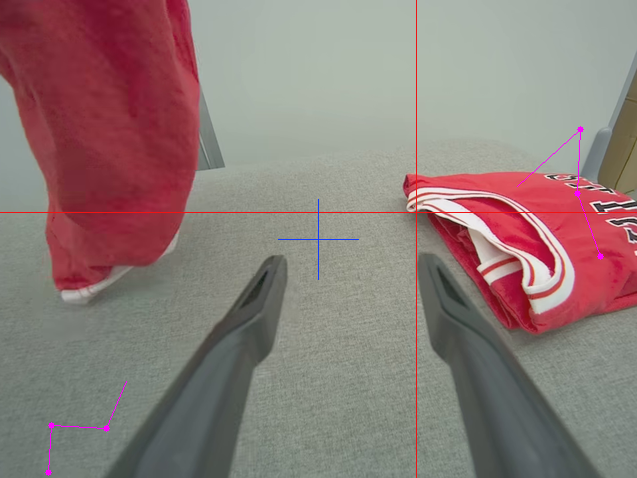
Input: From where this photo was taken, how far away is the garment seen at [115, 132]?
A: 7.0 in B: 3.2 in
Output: A
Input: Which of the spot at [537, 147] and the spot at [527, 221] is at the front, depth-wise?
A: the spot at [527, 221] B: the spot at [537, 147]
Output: A
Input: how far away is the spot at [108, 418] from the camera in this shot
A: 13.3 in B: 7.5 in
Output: B
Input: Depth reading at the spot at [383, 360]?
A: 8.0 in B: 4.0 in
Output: A
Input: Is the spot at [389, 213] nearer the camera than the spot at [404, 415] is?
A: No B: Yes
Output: A
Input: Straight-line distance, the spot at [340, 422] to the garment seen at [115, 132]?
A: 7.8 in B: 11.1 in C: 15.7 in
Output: A
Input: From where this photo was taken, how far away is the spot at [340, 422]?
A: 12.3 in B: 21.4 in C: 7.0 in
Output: C
